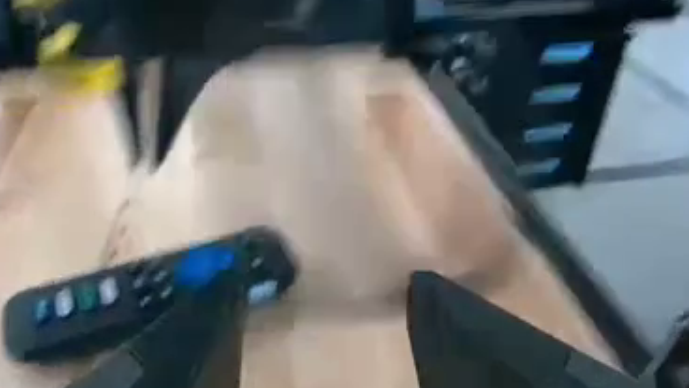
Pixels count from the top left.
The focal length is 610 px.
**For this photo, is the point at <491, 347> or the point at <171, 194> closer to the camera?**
the point at <491, 347>

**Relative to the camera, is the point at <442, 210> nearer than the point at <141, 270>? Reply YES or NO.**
NO

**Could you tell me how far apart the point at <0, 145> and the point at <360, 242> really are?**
10.8 in

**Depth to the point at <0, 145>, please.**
16.2 in

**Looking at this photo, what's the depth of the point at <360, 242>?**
13.2 in

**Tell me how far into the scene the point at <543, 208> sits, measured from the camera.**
14.4 in

